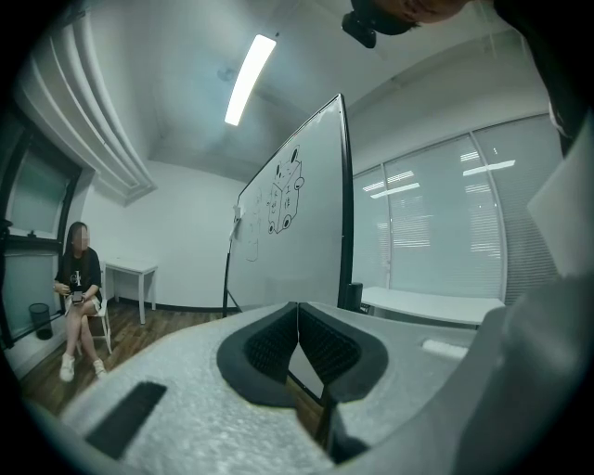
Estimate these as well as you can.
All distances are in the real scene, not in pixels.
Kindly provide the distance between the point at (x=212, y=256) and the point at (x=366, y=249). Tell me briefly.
I get 253 cm.
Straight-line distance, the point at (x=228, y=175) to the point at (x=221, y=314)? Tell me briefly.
Roughly 272 cm in a straight line.
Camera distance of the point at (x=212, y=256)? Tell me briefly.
Estimated at 233 cm.
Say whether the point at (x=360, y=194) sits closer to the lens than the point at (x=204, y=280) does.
Yes.
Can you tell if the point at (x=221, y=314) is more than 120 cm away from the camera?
Yes.
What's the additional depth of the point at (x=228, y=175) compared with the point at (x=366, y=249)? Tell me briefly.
Around 90 cm, I think.
